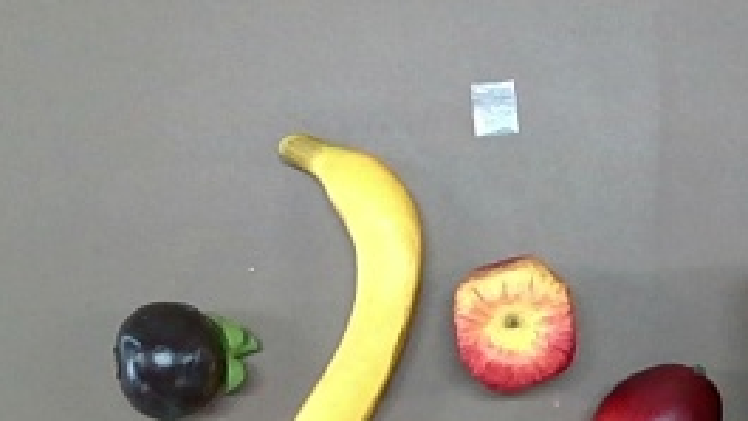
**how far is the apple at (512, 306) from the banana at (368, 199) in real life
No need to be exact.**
As the crow flies, the banana at (368, 199) to the apple at (512, 306) is 4in.

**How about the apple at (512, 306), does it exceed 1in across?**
Yes

